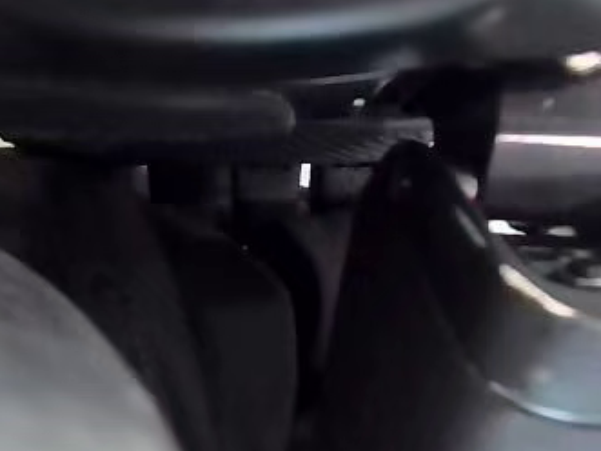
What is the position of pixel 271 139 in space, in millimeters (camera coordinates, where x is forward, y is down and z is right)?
(79, -12, -4)

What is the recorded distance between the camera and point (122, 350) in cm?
7.6

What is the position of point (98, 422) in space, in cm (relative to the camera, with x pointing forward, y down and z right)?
(6.9, 2.7, -2.7)

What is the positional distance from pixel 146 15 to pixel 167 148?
3.4cm

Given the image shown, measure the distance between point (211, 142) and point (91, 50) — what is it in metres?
0.026

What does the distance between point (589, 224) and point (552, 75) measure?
16mm

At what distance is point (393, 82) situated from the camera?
0.209 feet

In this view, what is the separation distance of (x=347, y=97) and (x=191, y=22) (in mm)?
21

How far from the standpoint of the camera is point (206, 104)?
6.2 cm

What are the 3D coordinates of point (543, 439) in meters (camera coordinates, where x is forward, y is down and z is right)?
(0.050, 0.019, 0.021)

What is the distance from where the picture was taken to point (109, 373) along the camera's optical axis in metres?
0.077

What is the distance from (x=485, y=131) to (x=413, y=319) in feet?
0.065

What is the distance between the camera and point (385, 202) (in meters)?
0.064

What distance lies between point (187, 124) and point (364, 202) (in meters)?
0.024

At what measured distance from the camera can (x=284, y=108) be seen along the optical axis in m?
0.062

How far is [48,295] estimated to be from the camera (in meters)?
0.079

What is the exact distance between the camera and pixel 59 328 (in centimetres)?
7.7

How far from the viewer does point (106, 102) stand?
0.197 feet
